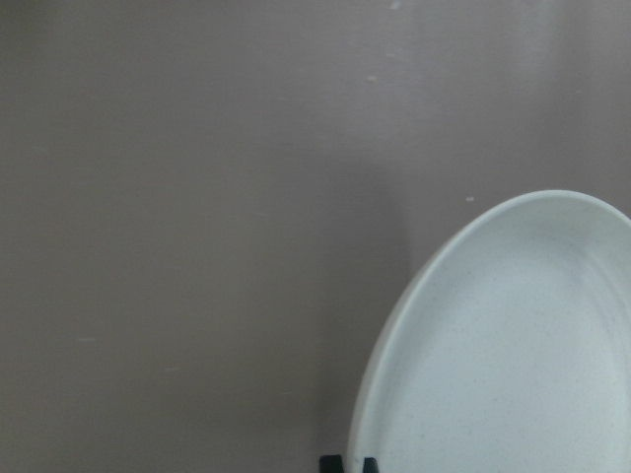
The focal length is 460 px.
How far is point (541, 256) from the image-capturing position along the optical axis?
21.5 cm

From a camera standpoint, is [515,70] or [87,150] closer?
[87,150]

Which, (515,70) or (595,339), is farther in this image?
(515,70)

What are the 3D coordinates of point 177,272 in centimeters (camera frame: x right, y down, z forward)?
(-7.4, 1.8, 24.7)

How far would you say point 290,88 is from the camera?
0.28 meters

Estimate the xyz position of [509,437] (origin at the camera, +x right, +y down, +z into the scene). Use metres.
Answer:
(0.087, 0.089, 0.205)

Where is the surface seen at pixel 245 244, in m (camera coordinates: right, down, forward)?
(-0.040, 0.003, 0.264)

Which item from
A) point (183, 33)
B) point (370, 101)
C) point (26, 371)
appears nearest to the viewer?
point (26, 371)

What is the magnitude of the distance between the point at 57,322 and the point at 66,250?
0.115 ft

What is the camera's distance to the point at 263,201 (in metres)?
0.27

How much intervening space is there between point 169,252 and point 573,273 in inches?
8.10

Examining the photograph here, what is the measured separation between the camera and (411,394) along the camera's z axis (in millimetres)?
187

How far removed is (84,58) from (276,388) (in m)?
0.21

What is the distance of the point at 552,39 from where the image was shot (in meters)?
0.39

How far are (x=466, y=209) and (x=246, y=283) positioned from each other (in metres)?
0.17

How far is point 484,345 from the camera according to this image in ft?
0.66

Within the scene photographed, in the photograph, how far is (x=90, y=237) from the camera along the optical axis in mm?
230

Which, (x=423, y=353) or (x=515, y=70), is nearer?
(x=423, y=353)

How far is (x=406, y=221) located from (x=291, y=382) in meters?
0.13

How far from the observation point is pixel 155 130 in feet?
0.81

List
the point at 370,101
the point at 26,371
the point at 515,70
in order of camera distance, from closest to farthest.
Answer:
the point at 26,371 < the point at 370,101 < the point at 515,70

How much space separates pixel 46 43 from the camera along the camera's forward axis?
22.8 centimetres

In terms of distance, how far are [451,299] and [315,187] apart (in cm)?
12.2
